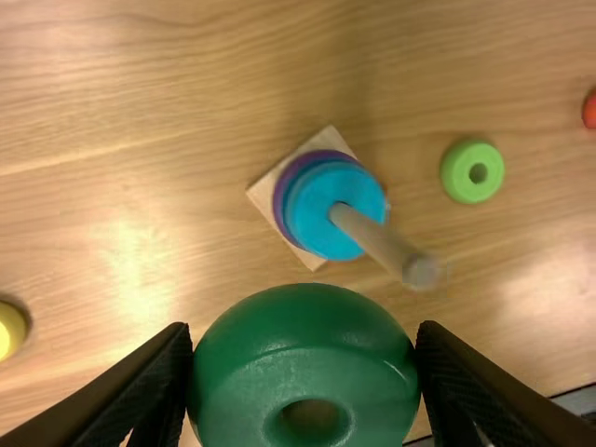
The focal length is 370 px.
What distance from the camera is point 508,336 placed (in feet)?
1.21

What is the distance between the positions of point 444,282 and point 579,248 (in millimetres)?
147

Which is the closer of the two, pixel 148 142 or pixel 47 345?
pixel 148 142

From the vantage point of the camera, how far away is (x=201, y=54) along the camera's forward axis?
0.871 ft

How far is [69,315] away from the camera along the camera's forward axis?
11.45 inches

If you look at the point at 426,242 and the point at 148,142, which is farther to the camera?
the point at 426,242

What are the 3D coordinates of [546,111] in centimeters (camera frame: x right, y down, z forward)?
(21.8, -9.8, 32.0)

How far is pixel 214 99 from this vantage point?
0.27 meters

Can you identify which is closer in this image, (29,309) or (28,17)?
(28,17)

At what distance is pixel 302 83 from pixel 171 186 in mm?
129

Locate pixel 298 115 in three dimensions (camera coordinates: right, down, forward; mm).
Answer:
(-2, -83, 287)

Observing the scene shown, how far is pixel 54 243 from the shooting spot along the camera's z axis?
0.910 feet

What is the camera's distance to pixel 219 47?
26.7 centimetres

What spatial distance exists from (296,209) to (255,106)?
103mm

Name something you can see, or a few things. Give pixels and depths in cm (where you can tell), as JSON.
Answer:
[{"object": "wooden peg", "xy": [372, 238], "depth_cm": 15.5}, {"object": "purple ring", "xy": [284, 191]}, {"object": "yellow ring", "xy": [10, 331]}, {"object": "dark green ring", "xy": [307, 326]}]

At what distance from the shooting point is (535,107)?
0.32 m

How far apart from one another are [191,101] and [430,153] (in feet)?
0.65

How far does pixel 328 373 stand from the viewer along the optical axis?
2.95 inches
